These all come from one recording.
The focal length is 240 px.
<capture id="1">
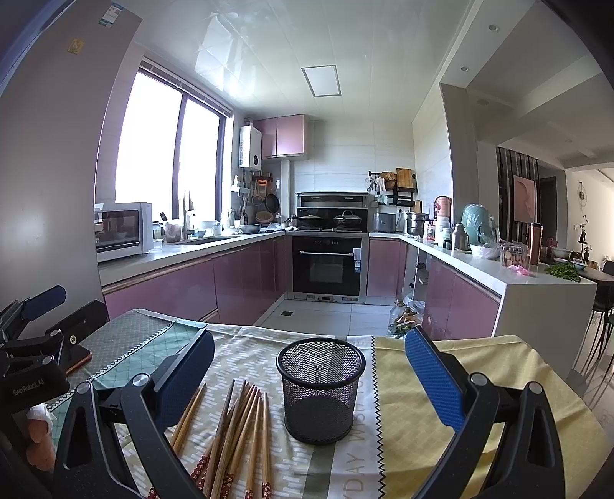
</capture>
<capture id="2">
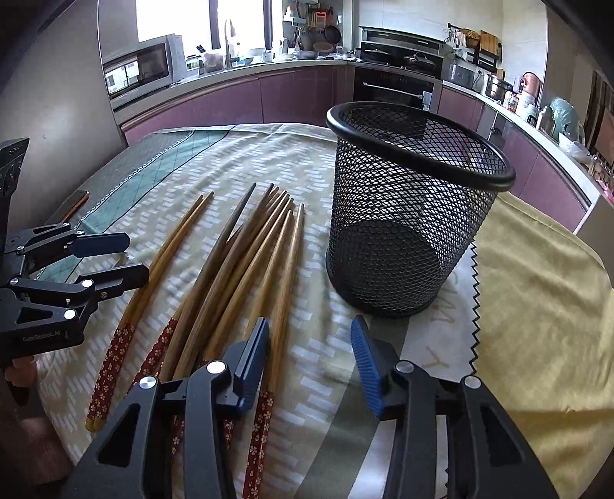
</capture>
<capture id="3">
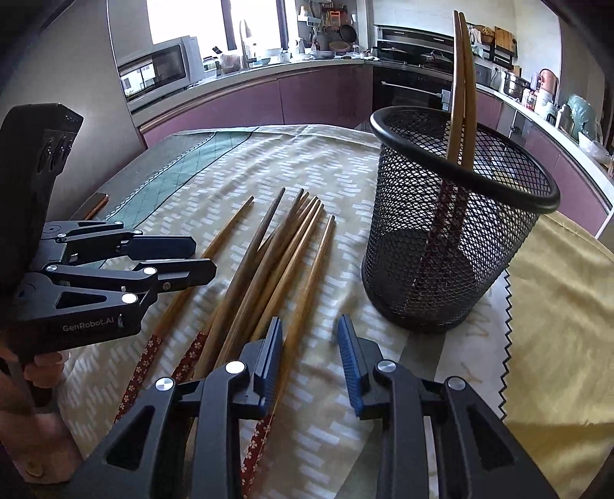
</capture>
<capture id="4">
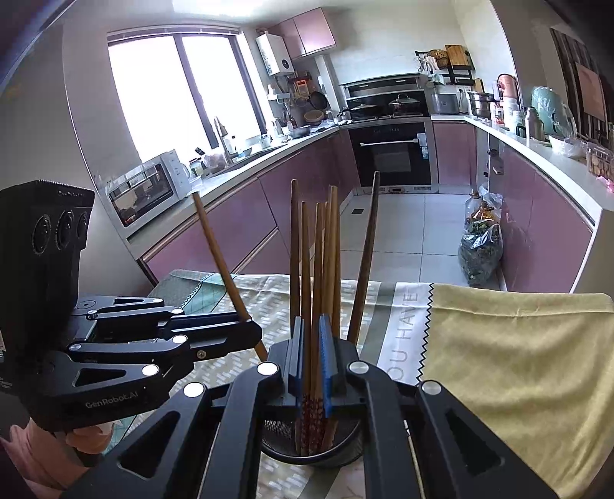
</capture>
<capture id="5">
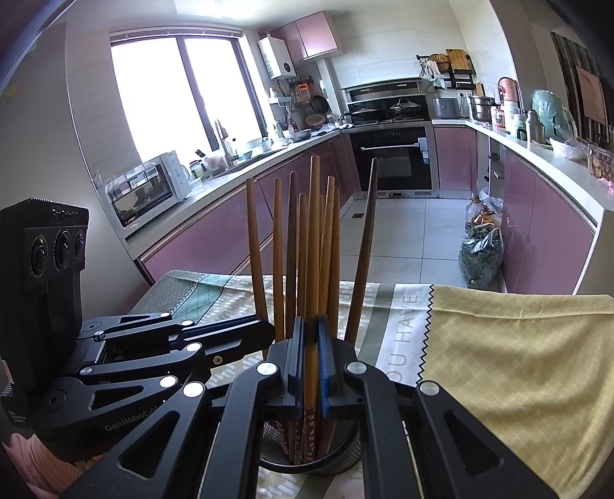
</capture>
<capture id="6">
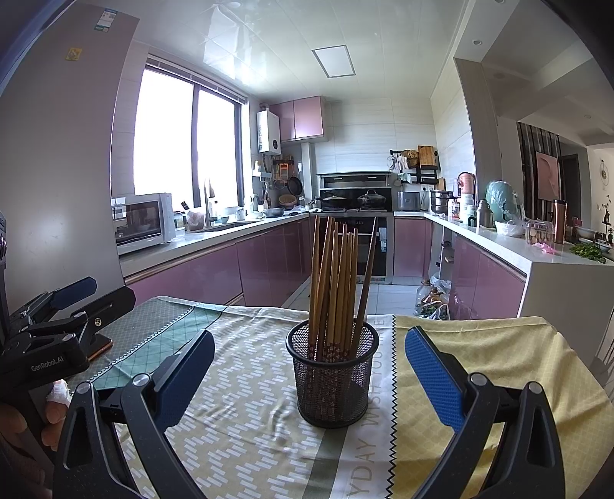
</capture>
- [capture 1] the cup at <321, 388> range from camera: 184 millimetres
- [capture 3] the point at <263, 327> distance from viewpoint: 127 millimetres
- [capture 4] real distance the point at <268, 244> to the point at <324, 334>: 1194 millimetres
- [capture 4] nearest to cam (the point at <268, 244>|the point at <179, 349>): the point at <179, 349>
